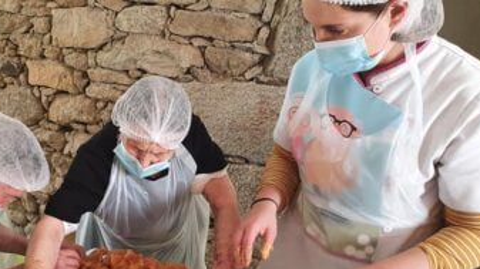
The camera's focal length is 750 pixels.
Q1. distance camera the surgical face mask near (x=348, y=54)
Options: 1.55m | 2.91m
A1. 1.55m

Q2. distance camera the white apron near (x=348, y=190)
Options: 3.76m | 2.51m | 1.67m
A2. 1.67m

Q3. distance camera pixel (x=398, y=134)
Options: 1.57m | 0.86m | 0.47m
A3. 1.57m

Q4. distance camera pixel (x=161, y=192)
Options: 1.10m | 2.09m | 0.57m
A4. 2.09m

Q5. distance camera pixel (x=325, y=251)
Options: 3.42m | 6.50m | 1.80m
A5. 1.80m

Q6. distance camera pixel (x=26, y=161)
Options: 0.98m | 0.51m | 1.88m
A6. 1.88m

